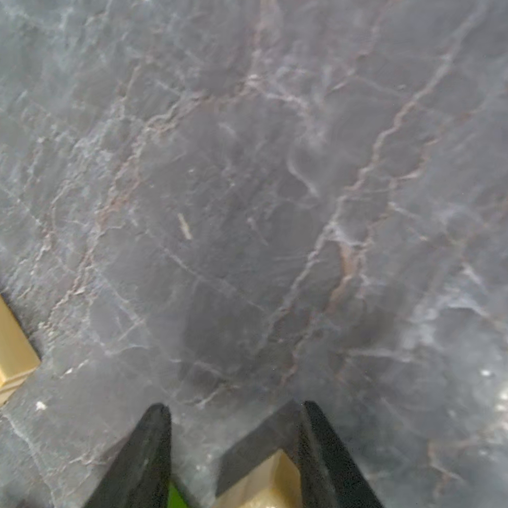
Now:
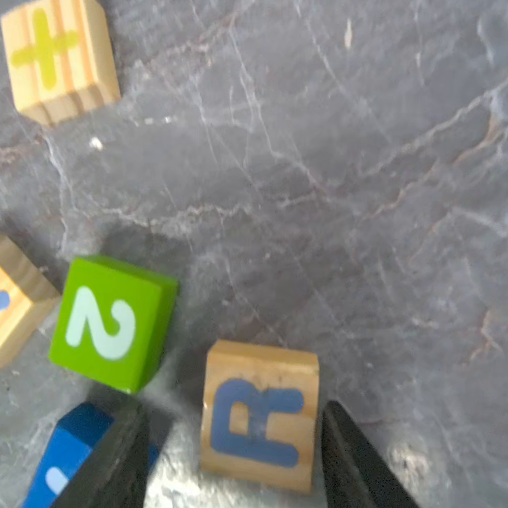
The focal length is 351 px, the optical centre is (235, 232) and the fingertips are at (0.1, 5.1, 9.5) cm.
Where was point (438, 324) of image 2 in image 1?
[387, 472]
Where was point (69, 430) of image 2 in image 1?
out of view
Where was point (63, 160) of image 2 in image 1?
[24, 430]
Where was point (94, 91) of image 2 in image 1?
[10, 382]
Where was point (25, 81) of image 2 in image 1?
out of view
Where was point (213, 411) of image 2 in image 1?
out of view
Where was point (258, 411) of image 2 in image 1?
out of view
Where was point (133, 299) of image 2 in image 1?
out of view
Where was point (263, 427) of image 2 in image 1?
out of view
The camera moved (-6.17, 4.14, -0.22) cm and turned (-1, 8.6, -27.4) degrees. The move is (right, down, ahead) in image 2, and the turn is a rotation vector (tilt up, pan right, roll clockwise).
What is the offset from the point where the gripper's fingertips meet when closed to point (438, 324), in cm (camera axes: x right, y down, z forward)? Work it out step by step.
In image 1: (387, 472)
Lens distortion: small
Without the rotation = (387, 472) rotated by (1, -8.6, 27.4) degrees = (210, 486)
Parallax in x = 210 − 438 = -228 px
Pixels from centre = 210 − 235 = -25 px
Depth = (focal length × move right − pixels from centre × move ahead) / parallax = (351 × (-6.17) − (-25) × (-0.22)) / (-228) = (-2165.67 − 5.5) / (-228) = -2171.17 / (-228) = 9.5 cm
Right of the camera ≈ 5.5 cm
Down from the camera ≈ 2.3 cm
From the fingertips = (right, down, depth) − fingertips = (5.5, 2.3, 9.5) − (0.1, 5.1, 9.5) = (5.4, -2.8, 0.0) cm
Between the fingers? no
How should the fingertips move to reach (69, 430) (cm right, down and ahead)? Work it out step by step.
In image 1: out of view, so can't triangulate
Estimated depth ≈ 10.0 cm
Right of the camera ≈ -4.7 cm
Down from the camera ≈ 5.3 cm
From the fingertips = (right, down, depth) − fingertips = (-4.7, 5.3, 10.0) − (0.1, 5.1, 9.5) = (-4.8, 0.2, 0.5) cm
Between the fingers? maybe
